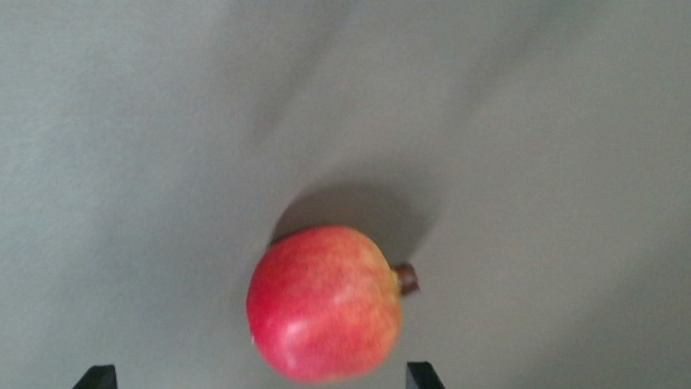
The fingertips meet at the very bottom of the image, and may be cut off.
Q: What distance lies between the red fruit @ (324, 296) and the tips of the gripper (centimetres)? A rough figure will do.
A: That's about 6 cm.
